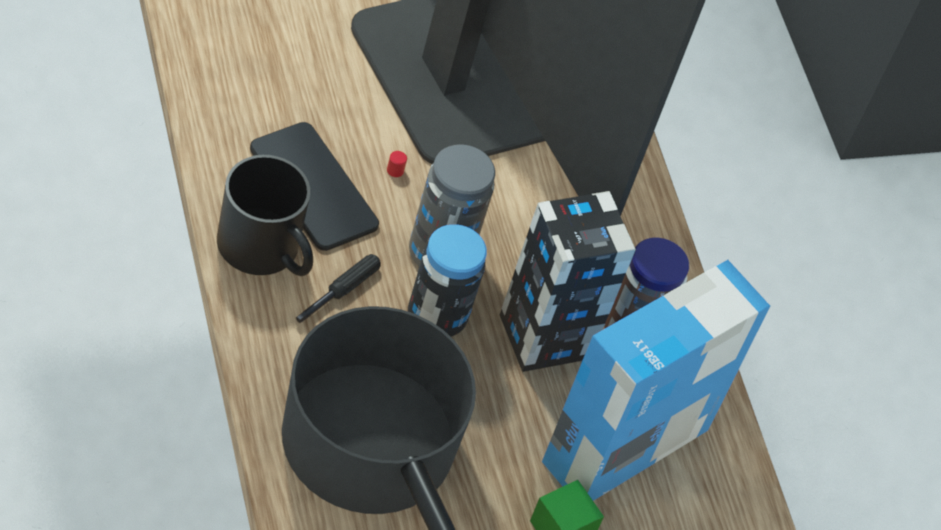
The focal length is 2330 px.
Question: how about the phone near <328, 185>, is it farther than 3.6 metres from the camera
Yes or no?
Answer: No.

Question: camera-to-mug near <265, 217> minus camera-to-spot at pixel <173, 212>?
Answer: -1.07 metres.

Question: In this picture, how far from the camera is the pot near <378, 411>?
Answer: 2.21 metres.

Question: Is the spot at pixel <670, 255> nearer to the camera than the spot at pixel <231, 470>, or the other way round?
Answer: The spot at pixel <670, 255>.

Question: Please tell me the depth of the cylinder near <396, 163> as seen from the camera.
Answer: 2.37 metres.

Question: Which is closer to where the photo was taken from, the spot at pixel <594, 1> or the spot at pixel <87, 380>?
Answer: The spot at pixel <594, 1>.

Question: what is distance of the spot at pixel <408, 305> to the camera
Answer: 2.28 metres.

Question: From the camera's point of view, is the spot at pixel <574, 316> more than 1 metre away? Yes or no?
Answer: Yes.

